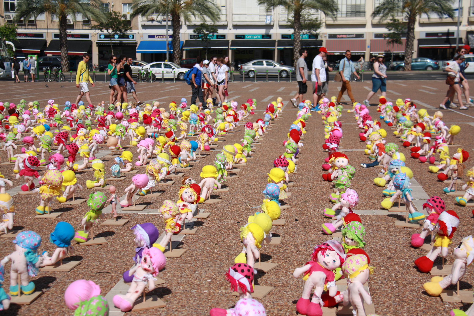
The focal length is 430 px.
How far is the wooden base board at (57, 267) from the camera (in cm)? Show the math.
Opposite edges: (39, 269), (81, 261)
Real size: about 39.3 cm
Size in pixels = sqrt((81 - 39)^2 + (269 - 261)^2) = 43 px
Distance from the camera = focal length * real size / size in pixels = 430 * 39.3 / 43 = 393.0 cm
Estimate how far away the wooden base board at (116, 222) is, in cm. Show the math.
Opposite edges: (100, 223), (127, 222)
Real size: about 31.5 cm
Size in pixels = sqrt((127 - 100)^2 + (223 - 222)^2) = 27 px
Distance from the camera = focal length * real size / size in pixels = 430 * 31.5 / 27 = 501.7 cm
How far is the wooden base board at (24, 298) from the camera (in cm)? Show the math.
Opposite edges: (10, 299), (42, 293)
Real size: about 26.2 cm
Size in pixels = sqrt((42 - 10)^2 + (299 - 293)^2) = 33 px
Distance from the camera = focal length * real size / size in pixels = 430 * 26.2 / 33 = 341.4 cm
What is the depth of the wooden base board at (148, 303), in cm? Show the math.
Opposite edges: (131, 309), (165, 304)
Real size: about 27.4 cm
Size in pixels = sqrt((165 - 131)^2 + (309 - 304)^2) = 34 px
Distance from the camera = focal length * real size / size in pixels = 430 * 27.4 / 34 = 346.5 cm
